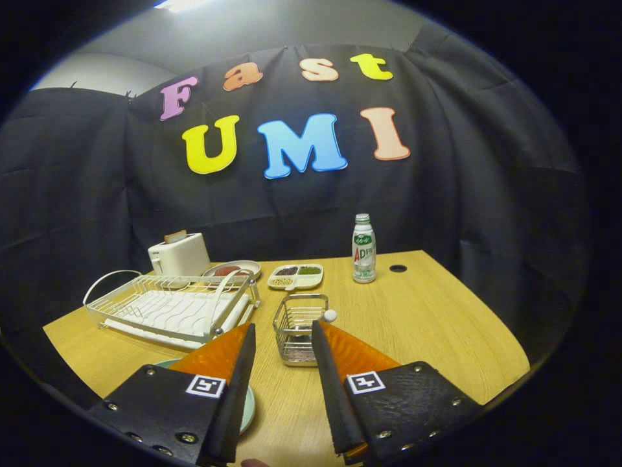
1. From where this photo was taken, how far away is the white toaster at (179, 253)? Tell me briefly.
Around 58.1 centimeters.
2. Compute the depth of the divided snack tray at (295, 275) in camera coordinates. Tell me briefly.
The depth is 60.8 centimeters.
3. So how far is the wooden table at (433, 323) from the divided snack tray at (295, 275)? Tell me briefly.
Roughly 40.7 centimeters in a straight line.
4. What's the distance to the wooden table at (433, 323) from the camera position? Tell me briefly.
Estimated at 31.0 centimeters.
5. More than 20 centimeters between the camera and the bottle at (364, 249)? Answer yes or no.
yes
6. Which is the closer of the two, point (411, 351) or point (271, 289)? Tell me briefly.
Point (411, 351).
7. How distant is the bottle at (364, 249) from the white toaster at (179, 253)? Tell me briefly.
About 55.6 centimeters, straight-line.
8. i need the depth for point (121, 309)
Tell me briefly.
Somewhere near 36.7 centimeters.
